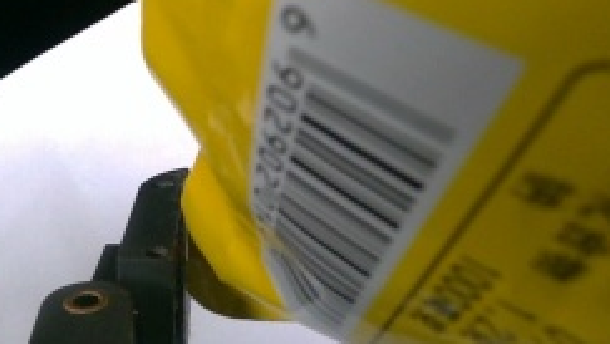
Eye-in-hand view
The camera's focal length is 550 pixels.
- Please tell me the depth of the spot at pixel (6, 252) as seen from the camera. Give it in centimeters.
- Around 26.8 cm.
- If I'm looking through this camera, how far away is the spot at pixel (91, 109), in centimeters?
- Around 32.6 cm.
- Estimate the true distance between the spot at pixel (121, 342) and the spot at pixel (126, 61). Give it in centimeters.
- Around 31.7 cm.
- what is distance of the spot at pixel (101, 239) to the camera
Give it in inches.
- Around 10.3 in.
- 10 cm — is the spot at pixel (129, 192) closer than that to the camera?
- Nope.
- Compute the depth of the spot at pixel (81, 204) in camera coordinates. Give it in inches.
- Around 11.0 in.
